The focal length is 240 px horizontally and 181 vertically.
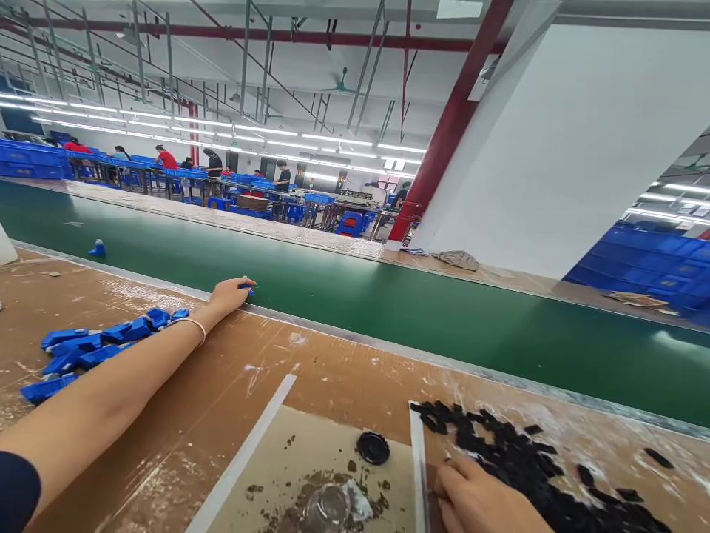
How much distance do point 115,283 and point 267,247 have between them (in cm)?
54.0

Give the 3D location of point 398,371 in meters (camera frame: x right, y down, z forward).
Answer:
(0.069, 0.226, 0.391)

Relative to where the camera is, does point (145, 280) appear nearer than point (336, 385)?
No

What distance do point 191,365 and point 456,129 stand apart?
2192mm

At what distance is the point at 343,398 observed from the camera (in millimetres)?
314

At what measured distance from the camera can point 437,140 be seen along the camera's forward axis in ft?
5.44

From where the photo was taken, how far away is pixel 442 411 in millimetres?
333

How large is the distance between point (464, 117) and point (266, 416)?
91.88 inches

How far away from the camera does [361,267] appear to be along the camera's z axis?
1.14 m

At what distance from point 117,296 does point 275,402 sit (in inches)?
16.58

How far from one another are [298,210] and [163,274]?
5.14 metres

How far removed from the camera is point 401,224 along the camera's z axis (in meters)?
2.01

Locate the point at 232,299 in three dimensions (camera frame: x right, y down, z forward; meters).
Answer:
(-0.227, 0.081, 0.407)

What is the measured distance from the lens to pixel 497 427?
1.095 ft

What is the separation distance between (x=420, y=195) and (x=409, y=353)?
70.45 inches

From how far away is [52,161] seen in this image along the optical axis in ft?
4.94

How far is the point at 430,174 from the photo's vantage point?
6.061 ft

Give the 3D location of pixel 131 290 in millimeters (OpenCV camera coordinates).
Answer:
(-478, 66, 443)

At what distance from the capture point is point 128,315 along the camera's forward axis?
36.9cm
